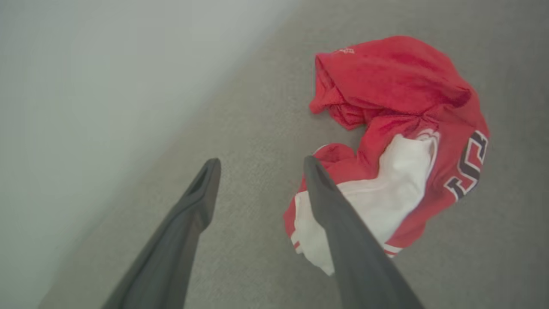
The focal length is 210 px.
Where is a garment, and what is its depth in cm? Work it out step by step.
Position in the image: (391, 87)
Edge pixels: (339, 49), (453, 202)
Apparent size = sqrt((453 - 339)^2 + (202 - 49)^2) = 191 px
Physical size ≈ 19.5 cm
Depth = focal length * physical size / apparent size = 210 * 19.5 / 191 = 21.4 cm
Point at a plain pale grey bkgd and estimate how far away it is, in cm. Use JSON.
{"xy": [473, 266], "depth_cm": 18.2}
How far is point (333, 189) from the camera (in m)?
0.083
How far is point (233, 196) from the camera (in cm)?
26.7
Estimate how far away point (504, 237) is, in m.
0.185
